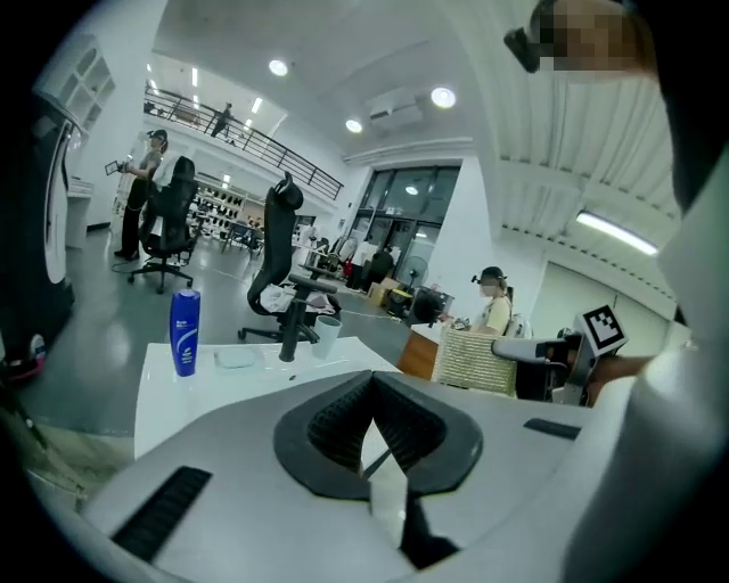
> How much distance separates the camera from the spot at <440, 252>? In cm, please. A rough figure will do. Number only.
354
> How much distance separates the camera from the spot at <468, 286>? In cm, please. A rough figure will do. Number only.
312
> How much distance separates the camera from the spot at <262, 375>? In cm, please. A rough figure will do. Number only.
36
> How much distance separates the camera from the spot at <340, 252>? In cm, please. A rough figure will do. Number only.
490
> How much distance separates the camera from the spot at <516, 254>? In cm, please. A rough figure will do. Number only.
265
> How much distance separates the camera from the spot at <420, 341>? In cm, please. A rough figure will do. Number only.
132
